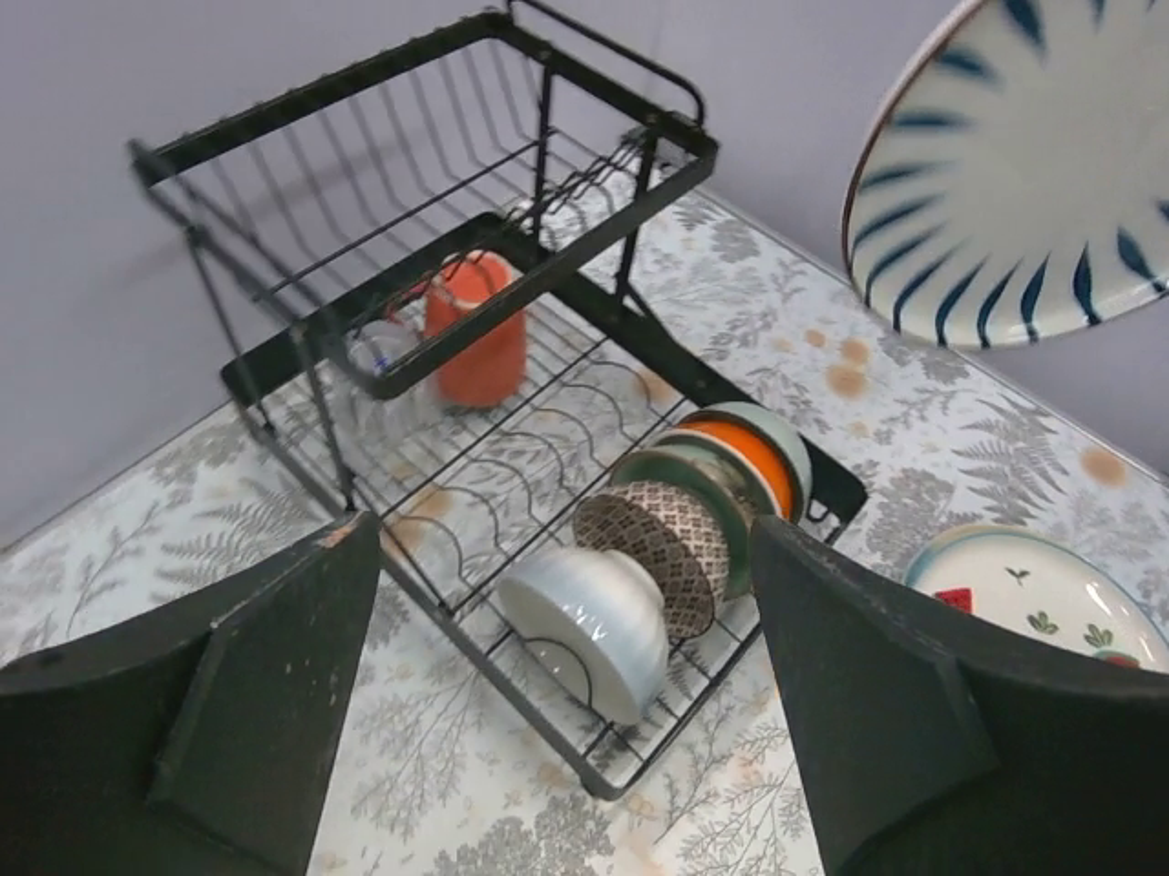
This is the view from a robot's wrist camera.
Along the camera's viewing axis, the white bowl at [581, 606] is 394 millimetres out.
The real width of the white bowl at [581, 606] is roughly 103 millimetres.
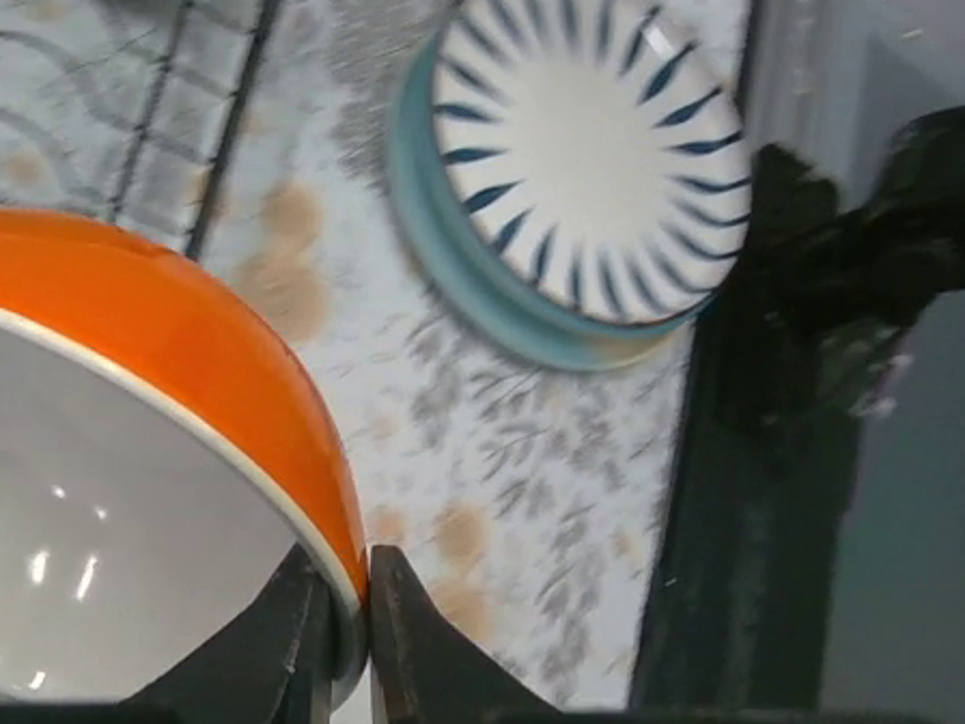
Along the camera's viewing axis, the small bowl at [22, 438] is 168 millimetres out.
The real width of the top plate is roughly 203 millimetres.
